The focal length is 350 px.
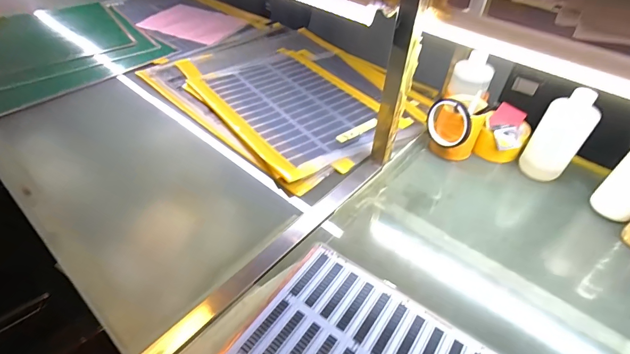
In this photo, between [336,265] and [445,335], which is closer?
[445,335]

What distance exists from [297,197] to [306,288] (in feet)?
0.554

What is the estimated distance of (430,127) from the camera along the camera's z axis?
67.7 cm

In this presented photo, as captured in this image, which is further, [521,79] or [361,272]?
[521,79]

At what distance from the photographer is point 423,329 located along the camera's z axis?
0.446 m

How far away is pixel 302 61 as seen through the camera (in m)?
0.946

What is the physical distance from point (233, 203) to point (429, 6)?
17.29 inches

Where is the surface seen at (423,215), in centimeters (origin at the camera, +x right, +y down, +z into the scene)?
(18.7, 6.6, 59.7)

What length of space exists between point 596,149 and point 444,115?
0.808ft

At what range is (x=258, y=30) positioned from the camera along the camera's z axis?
3.594ft

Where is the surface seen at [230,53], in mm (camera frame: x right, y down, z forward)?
(-233, -342, 958)

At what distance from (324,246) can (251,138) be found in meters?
0.280

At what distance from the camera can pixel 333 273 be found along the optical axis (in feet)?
1.644

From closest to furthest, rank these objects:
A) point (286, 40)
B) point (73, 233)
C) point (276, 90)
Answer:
point (73, 233) → point (276, 90) → point (286, 40)

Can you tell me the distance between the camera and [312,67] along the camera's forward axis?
36.34 inches

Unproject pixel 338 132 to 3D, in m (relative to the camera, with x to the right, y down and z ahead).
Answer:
(0.049, -0.094, 0.721)

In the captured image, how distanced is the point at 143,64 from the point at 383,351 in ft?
2.917

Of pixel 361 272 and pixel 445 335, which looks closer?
pixel 445 335

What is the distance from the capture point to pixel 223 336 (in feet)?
1.434

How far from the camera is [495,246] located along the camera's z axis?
0.557 metres

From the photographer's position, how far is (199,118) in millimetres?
740

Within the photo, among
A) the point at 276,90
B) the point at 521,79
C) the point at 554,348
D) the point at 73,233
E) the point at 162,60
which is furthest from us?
the point at 162,60

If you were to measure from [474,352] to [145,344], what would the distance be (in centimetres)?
41.0
